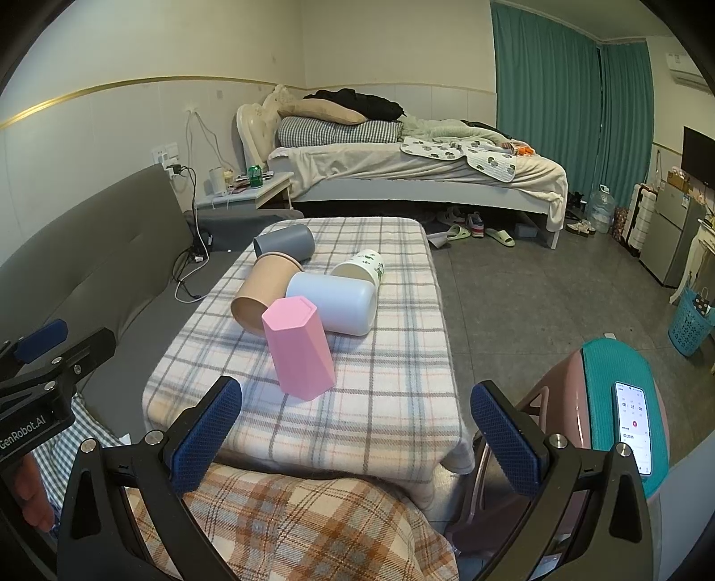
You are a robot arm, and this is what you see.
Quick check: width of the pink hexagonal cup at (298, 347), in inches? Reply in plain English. The breadth of the pink hexagonal cup at (298, 347) is about 2.2 in.
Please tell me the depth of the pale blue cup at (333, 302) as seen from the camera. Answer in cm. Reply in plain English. The pale blue cup at (333, 302) lies at roughly 32.2 cm from the camera.
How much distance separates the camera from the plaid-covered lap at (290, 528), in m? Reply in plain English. Relative to the camera, the plaid-covered lap at (290, 528) sits at a depth of 0.152 m.
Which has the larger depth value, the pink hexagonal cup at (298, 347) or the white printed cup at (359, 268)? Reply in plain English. Measured from the camera, the farther of the pink hexagonal cup at (298, 347) and the white printed cup at (359, 268) is the white printed cup.
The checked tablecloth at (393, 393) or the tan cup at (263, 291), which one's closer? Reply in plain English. Looking at the tan cup at (263, 291) and the checked tablecloth at (393, 393), what sits nearer the lens is the checked tablecloth.
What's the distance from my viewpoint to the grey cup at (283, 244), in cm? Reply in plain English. The z-distance from the camera to the grey cup at (283, 244) is 47.1 cm.
